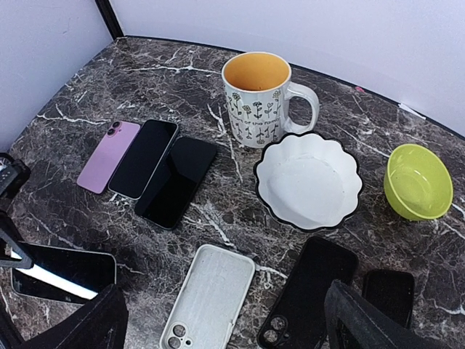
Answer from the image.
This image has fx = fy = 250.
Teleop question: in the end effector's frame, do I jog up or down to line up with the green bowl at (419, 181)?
Down
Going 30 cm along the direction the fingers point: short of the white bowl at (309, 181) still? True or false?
False
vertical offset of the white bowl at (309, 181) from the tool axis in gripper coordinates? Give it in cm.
Down 6.2 cm
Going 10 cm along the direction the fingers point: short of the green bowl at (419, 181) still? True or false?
True
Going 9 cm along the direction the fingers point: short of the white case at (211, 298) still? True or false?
True
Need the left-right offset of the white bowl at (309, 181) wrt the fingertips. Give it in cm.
Right 11.3 cm
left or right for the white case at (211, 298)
Left
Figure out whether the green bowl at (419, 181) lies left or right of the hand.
Right
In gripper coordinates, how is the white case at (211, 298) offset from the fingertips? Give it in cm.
Left 1.8 cm; down 16.5 cm; forward 12.2 cm
